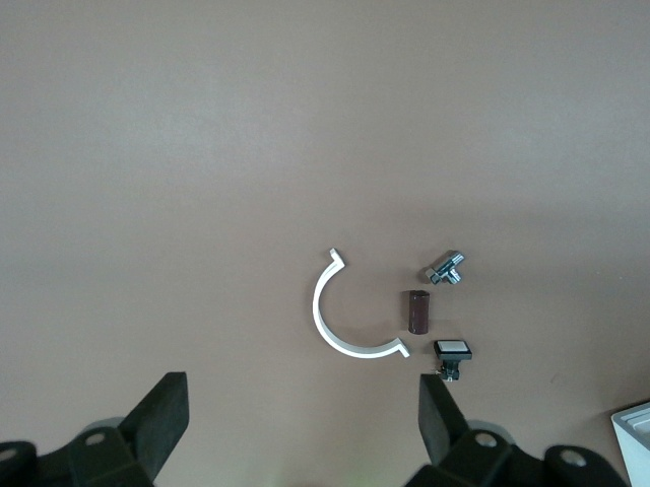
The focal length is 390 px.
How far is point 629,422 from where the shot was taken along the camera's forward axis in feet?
2.003

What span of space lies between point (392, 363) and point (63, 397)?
54.8 cm

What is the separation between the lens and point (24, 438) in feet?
2.187

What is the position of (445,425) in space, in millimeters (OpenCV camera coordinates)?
(35, 53, 116)

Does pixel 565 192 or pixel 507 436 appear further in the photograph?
pixel 507 436

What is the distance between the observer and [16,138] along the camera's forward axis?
566mm

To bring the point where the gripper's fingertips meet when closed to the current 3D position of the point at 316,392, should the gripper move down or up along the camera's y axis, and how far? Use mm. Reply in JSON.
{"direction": "down", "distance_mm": 173}

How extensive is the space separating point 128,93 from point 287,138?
0.763 ft

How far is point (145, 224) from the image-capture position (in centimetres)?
58.9

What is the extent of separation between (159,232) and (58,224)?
156 mm

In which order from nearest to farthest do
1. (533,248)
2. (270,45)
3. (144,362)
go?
(270,45), (533,248), (144,362)

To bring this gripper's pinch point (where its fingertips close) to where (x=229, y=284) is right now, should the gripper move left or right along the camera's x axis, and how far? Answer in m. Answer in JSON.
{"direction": "left", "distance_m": 0.142}

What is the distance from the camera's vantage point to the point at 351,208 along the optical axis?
1.896ft

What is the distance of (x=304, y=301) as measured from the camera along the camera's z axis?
609 millimetres

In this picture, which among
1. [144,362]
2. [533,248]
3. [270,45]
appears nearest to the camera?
[270,45]

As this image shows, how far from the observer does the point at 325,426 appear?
65.2cm

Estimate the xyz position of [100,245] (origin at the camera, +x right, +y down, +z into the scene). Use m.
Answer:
(-0.348, -0.004, 0.596)

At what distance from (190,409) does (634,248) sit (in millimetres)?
740

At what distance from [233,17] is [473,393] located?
2.185ft

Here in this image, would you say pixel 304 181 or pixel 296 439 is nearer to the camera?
pixel 304 181

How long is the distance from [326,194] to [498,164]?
24.9 centimetres

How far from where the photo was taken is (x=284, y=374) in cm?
63.4

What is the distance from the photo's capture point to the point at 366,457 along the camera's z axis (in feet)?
2.170

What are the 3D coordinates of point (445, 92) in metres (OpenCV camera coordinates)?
(0.162, -0.215, 0.542)

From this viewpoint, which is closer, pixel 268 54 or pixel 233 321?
pixel 268 54

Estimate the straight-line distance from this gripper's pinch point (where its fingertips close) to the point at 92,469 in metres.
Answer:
0.086

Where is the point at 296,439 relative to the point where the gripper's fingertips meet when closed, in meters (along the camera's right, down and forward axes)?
(-0.044, 0.260, 0.494)
